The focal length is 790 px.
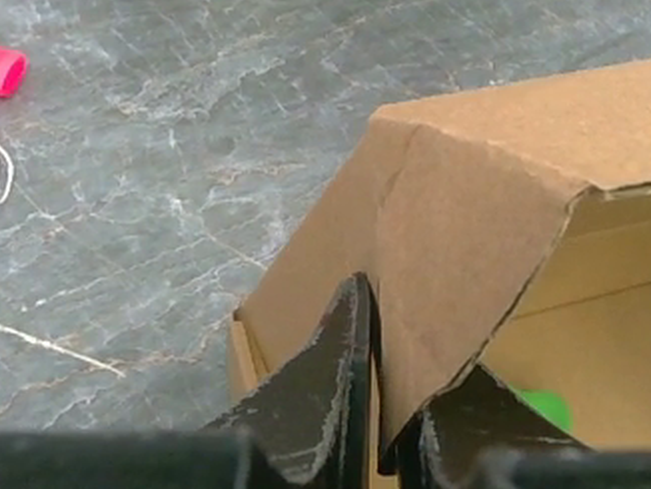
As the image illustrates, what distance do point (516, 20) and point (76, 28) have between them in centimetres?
27.2

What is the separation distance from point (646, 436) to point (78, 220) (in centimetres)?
27.9

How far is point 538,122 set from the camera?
0.359 ft

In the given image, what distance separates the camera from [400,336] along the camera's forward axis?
0.370 ft

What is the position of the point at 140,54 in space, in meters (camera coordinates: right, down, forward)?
(-0.101, -0.105, 0.438)

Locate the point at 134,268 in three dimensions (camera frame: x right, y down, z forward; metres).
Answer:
(-0.086, 0.010, 0.366)

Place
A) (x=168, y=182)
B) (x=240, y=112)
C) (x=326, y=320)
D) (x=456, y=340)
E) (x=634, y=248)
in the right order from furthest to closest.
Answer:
1. (x=240, y=112)
2. (x=168, y=182)
3. (x=634, y=248)
4. (x=326, y=320)
5. (x=456, y=340)

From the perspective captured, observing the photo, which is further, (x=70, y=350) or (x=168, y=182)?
(x=168, y=182)

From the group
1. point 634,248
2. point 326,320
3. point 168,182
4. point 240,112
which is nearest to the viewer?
point 326,320

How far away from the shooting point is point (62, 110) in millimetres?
410

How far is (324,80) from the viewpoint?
0.45 metres

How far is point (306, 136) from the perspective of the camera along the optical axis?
42.3cm

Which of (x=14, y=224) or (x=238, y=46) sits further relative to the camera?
(x=238, y=46)

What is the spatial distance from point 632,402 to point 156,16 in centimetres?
33.1

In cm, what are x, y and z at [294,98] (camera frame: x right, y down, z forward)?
(-1.7, -8.1, 43.6)

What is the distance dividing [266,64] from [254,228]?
113 millimetres

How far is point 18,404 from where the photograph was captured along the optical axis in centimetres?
32.7

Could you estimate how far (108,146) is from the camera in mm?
401

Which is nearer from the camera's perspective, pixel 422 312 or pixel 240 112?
pixel 422 312

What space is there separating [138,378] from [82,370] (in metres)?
0.02

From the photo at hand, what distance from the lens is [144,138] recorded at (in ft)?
1.34

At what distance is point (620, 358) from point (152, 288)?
0.22 metres

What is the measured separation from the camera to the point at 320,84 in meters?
0.45
